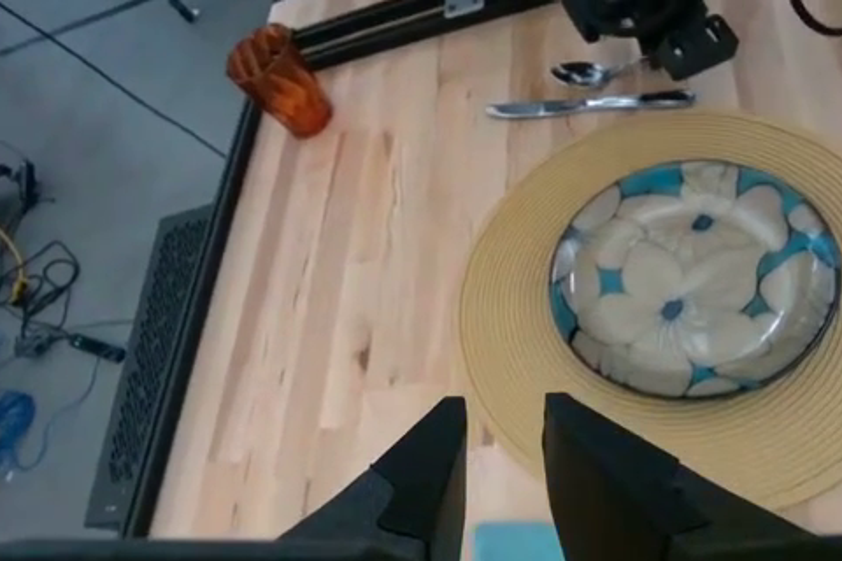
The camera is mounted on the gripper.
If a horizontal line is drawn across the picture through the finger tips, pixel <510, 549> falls below it.
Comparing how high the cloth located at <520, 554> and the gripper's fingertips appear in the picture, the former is lower.
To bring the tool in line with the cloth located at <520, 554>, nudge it right.
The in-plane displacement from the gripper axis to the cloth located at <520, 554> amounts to 0.04 m to the right and 0.25 m down.
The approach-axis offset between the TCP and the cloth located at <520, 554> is 0.24 m.
